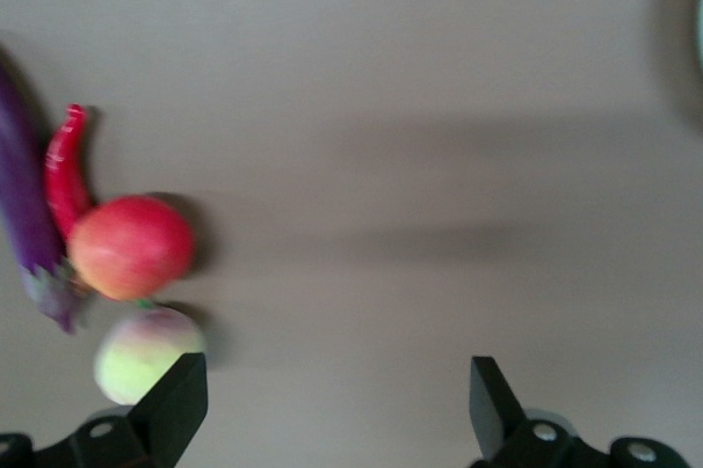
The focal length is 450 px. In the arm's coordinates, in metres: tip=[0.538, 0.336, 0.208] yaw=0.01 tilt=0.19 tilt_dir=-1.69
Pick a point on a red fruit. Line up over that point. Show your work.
Red fruit: pixel (130, 247)
Where the gripper would land: (361, 198)
Offset right in the image ≈ -0.161 m
Offset up in the image ≈ -0.016 m
Image right, in the arm's axes = (cos(yaw), sin(yaw)) = (cos(0.01), sin(0.01)) = (1.000, 0.010)
Image up, in the arm's axes = (-sin(yaw), cos(yaw)) = (-0.010, 1.000)
Move = offset right × image right + offset up × image up = -0.161 × (1.000, 0.010) + (-0.016) × (-0.010, 1.000) = (-0.161, -0.018) m
New position = tip + move = (0.538, 0.336) + (-0.161, -0.018) = (0.377, 0.318) m
Distance to move = √((-0.161)² + (-0.018)²) = 0.162 m
Lined up before the move (within 0.02 m)? 0.162 ≥ 0.02, so no
